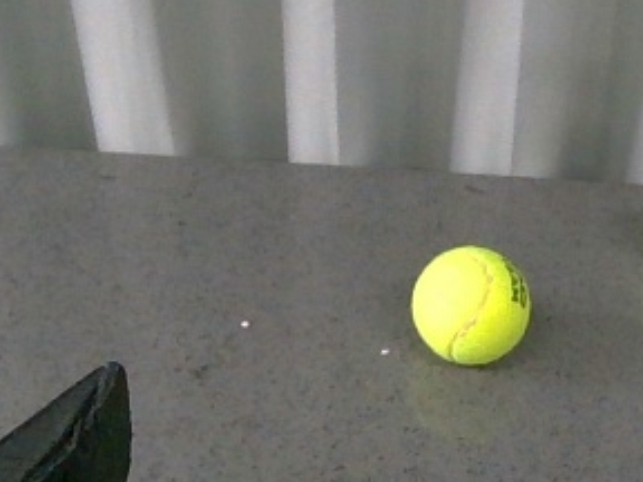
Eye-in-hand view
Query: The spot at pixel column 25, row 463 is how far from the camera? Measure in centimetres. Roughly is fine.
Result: approximately 8 centimetres
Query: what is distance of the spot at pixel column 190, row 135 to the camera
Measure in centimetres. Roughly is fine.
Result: approximately 73 centimetres
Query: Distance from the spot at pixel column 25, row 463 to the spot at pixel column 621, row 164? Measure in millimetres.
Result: approximately 683 millimetres
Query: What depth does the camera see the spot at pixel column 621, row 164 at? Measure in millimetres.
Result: approximately 704 millimetres
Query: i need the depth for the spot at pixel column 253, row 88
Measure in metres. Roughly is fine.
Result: approximately 0.71 metres
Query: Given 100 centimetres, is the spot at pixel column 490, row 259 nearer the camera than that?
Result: yes
